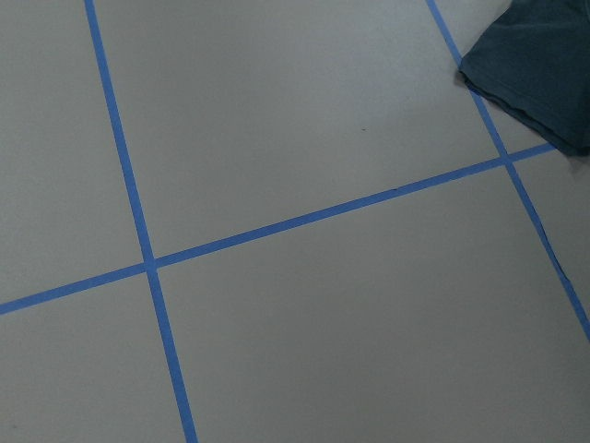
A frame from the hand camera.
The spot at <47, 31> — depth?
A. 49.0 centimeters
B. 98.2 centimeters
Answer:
A
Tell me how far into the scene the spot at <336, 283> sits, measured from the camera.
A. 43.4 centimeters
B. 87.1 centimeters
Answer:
A
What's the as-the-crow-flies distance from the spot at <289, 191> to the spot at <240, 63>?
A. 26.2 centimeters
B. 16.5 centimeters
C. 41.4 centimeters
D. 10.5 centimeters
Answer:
B
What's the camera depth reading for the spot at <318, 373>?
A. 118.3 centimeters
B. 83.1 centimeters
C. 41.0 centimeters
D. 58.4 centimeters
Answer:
C
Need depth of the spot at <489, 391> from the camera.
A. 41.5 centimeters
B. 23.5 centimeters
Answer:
A
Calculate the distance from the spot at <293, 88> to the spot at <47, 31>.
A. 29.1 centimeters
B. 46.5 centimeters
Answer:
A
